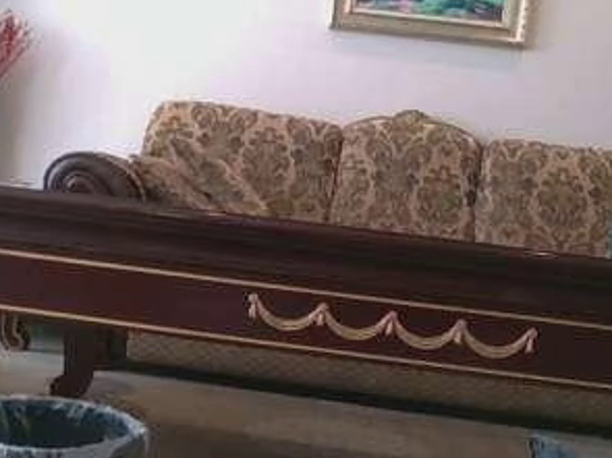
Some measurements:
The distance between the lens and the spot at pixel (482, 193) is 304 centimetres.
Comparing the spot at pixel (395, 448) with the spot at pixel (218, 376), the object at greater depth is the spot at pixel (218, 376).
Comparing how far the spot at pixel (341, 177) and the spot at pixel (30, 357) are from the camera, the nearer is the spot at pixel (30, 357).
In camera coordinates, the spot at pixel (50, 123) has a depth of 348 centimetres.
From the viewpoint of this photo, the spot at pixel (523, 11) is 333 centimetres away.
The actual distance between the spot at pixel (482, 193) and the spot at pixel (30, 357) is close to 169 centimetres.
